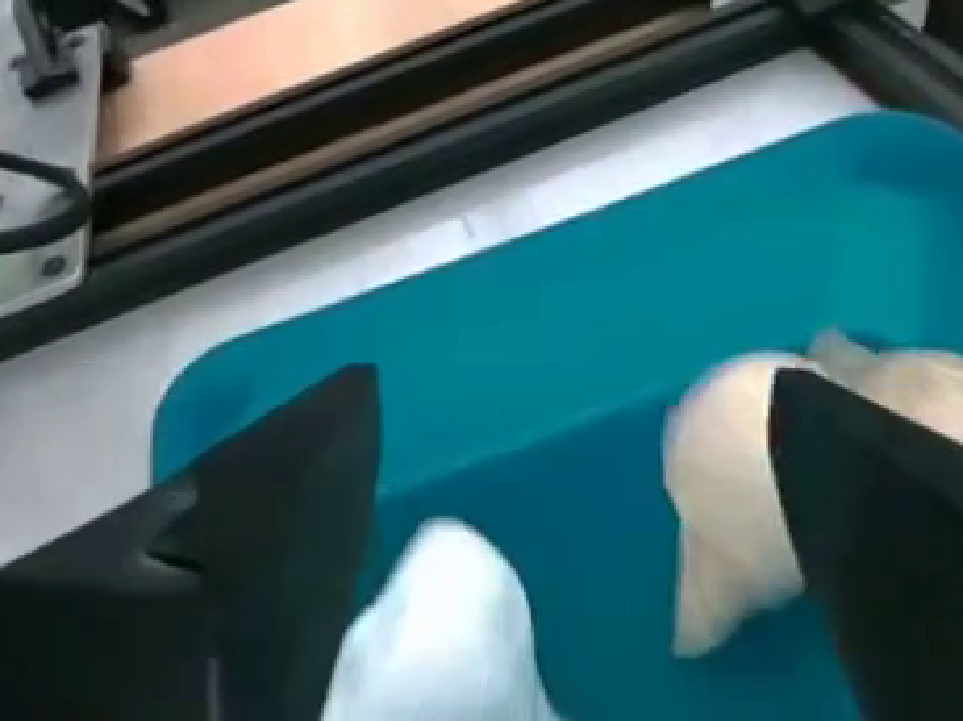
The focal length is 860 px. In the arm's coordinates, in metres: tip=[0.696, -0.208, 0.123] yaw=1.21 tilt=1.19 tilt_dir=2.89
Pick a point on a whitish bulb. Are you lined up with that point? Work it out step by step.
Whitish bulb: at (438, 643)
Where the gripper would land if lowered straight down: (682, 692)
Error right in the image ≈ -0.040 m
Error up in the image ≈ -0.002 m
Image right, in the arm's axes = (cos(yaw), sin(yaw)) = (cos(1.21), sin(1.21)) = (0.353, 0.936)
Image up, in the arm's axes = (-sin(yaw), cos(yaw)) = (-0.936, 0.353)
Move = error right * image right + error up * image up = -0.040 * (0.353, 0.936) + (-0.002) * (-0.936, 0.353) = (-0.012, -0.038) m
Target = tip + move = (0.696, -0.208) + (-0.012, -0.038) = (0.684, -0.246) m
Distance to move = sqrt((-0.012)^2 + (-0.038)^2) = 0.040 m
Lined up (within 0.02 m)? 0.040 >= 0.02, so no
